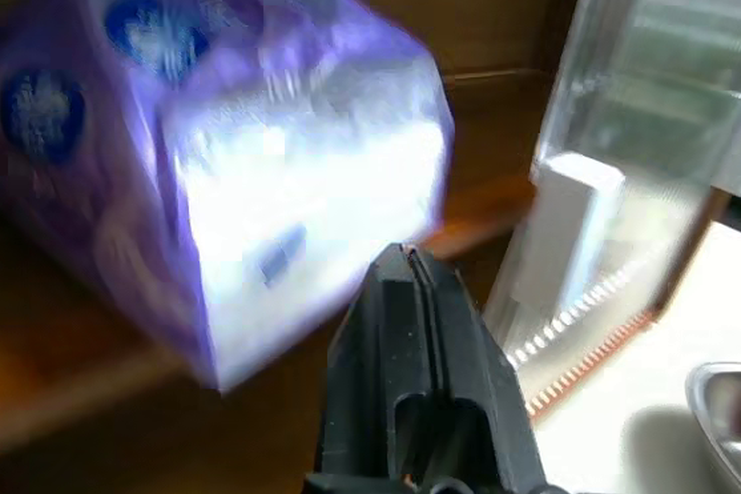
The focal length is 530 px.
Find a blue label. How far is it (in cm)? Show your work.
Position in the image: (43, 105)
Opposite edges: (41, 69), (41, 160)
Span in the image = 160 - 69 = 91 px
Physical span: about 2.0 cm
Depth = focal length * physical span / span in the image = 530 * 2.0 / 91 = 11.6 cm
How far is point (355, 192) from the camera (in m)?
0.129
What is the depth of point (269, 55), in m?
0.116
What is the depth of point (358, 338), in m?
0.081
